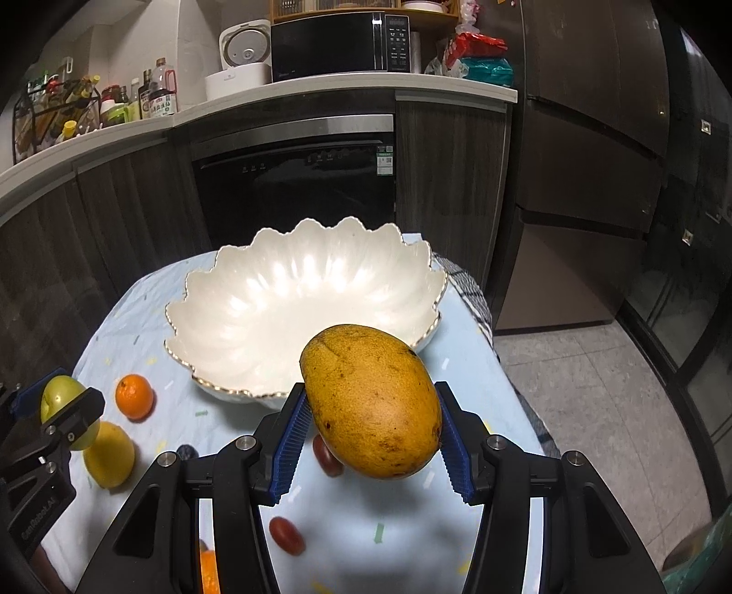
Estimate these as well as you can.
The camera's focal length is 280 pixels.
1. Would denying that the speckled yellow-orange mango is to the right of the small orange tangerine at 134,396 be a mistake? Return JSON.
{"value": "yes"}
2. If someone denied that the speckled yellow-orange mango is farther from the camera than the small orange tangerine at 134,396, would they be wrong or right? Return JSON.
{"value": "right"}
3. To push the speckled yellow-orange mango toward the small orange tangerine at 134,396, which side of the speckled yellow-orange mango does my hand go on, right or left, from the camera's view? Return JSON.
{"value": "right"}
